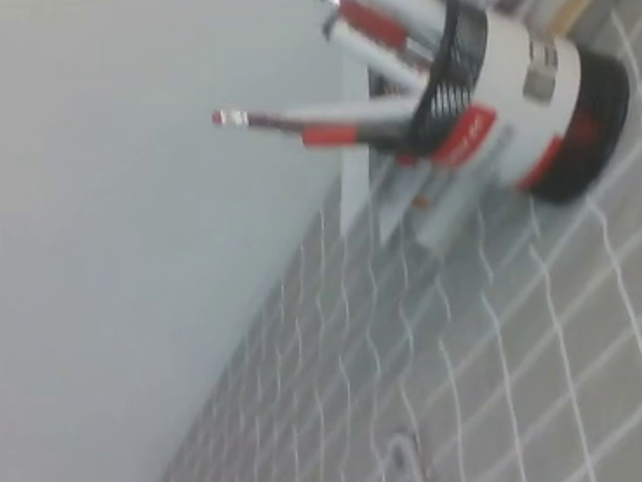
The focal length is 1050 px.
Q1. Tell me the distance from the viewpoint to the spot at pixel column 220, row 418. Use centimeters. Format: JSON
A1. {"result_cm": 113.9}

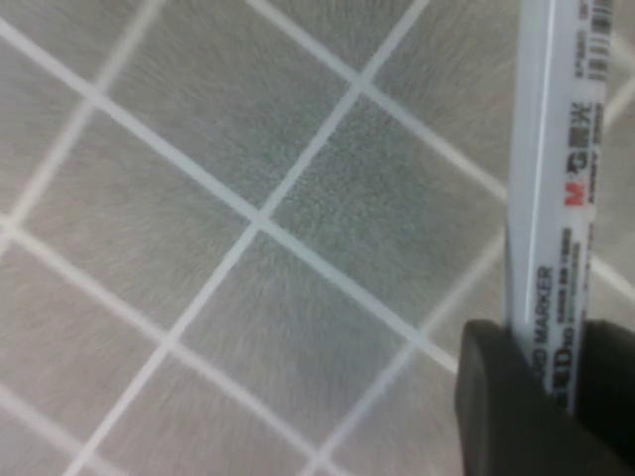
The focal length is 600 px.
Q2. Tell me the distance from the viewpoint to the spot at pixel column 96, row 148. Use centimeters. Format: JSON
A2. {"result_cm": 16.5}

